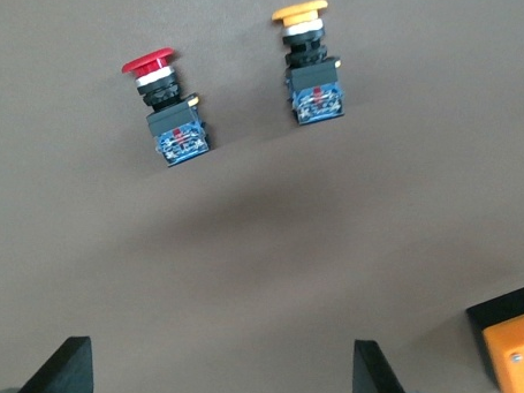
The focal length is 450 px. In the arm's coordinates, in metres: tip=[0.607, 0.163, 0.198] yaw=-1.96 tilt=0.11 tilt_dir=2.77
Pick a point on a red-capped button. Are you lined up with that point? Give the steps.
Red-capped button: at (152, 61)
Going straight down, the gripper lands at: (239, 208)
Error right in the image ≈ -0.057 m
Error up in the image ≈ 0.113 m
Image right, in the arm's axes = (cos(yaw), sin(yaw)) = (cos(-1.96), sin(-1.96)) = (-0.379, -0.925)
Image up, in the arm's axes = (-sin(yaw), cos(yaw)) = (0.925, -0.379)
Move = error right × image right + error up × image up = -0.057 × (-0.379, -0.925) + 0.113 × (0.925, -0.379) = (0.126, 0.010) m
Target = tip + move = (0.607, 0.163) + (0.126, 0.010) = (0.733, 0.173) m
Distance to move = √(0.126² + 0.010²) = 0.126 m
Lined up (within 0.02 m)? 0.126 ≥ 0.02, so no
